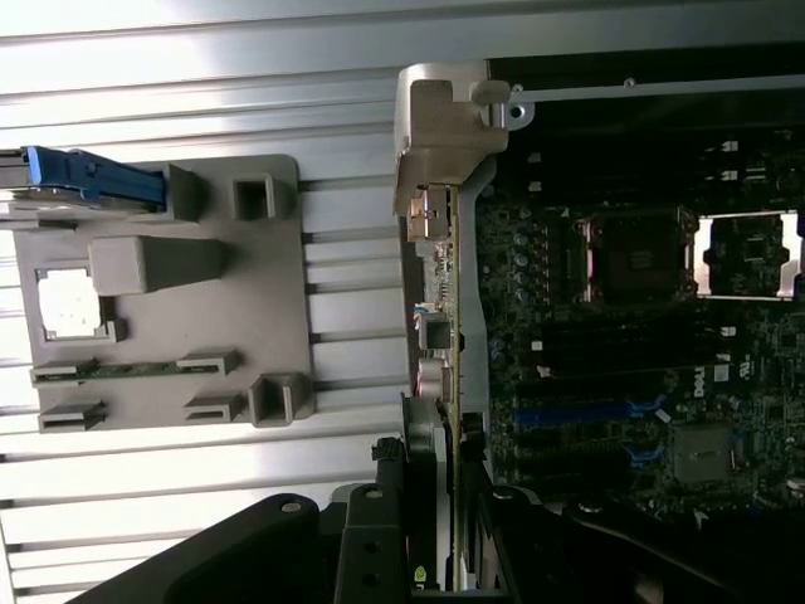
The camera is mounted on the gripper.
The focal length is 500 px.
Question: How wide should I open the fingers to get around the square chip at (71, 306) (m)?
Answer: 0.045 meters

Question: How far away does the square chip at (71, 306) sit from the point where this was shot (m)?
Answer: 0.368 meters

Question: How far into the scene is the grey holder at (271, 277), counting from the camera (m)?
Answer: 0.385 meters

